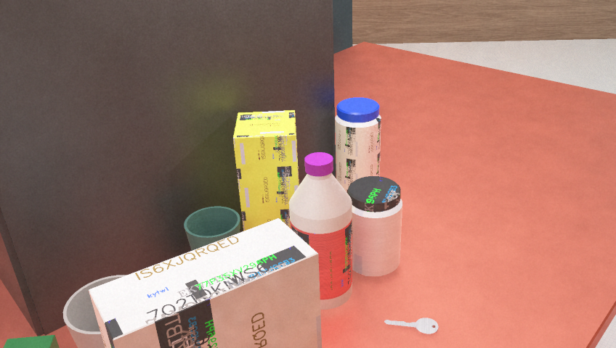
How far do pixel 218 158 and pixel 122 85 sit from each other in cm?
16.0

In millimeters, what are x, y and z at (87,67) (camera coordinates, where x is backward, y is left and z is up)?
(-587, 218, 105)

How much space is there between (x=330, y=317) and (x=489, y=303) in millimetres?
182

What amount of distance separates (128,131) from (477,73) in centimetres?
91.5

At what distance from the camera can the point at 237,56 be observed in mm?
700

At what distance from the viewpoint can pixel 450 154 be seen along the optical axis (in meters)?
1.00

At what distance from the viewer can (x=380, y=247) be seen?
699 mm

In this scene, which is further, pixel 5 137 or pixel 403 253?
pixel 403 253

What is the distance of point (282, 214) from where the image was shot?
70.9 cm

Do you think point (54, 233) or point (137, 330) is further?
point (54, 233)

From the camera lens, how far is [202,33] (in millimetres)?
658

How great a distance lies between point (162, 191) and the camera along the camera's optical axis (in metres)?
0.70

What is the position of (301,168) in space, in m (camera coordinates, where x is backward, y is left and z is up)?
(-0.840, 0.009, 0.008)

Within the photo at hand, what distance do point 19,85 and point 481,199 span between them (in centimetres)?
62.6

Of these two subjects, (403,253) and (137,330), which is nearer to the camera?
(137,330)

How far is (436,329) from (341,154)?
293 millimetres

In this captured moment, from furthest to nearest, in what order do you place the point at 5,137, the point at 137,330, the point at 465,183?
the point at 465,183
the point at 5,137
the point at 137,330

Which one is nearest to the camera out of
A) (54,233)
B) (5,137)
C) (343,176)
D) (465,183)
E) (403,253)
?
(5,137)

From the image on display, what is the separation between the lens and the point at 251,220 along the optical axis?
28.04 inches

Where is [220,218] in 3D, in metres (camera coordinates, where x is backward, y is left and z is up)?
(-0.726, 0.107, -0.055)

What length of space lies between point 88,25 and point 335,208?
304 millimetres

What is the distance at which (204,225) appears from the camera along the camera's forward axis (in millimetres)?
724

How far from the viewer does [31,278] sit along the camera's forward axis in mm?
627
